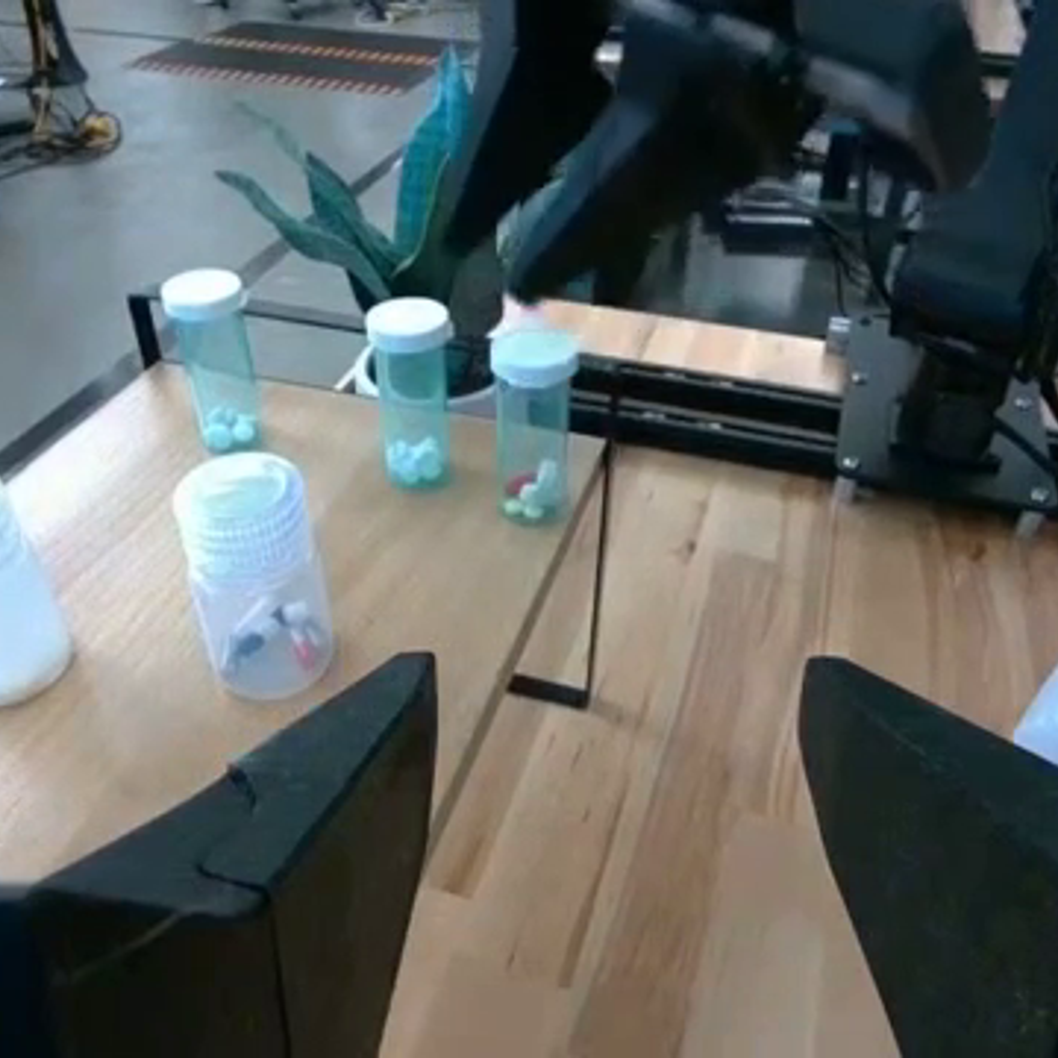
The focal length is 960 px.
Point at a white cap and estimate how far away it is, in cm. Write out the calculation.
Pixel: (201, 295)
Edges: (162, 301), (243, 289)
Apparent size = √((243 - 162)² + (301 - 289)²) = 82 px
Actual size ≈ 2.7 cm
Distance from the camera = focal length × actual size / apparent size = 960 × 2.7 / 82 = 31.6 cm
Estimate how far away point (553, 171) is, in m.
0.280
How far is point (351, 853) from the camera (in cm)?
7.0
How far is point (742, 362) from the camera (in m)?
0.706
